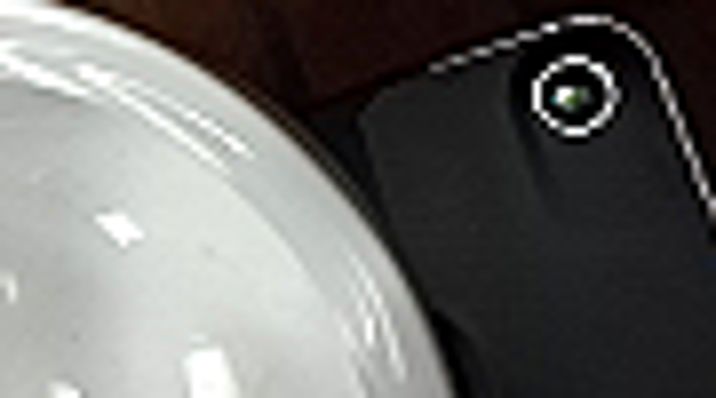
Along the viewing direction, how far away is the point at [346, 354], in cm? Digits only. 13.2
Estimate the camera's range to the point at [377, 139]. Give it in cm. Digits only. 58.8
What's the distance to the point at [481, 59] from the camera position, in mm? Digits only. 535
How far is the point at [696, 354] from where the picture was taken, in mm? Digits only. 501
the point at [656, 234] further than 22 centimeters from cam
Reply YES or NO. YES
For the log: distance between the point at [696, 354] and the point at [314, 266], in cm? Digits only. 44.8
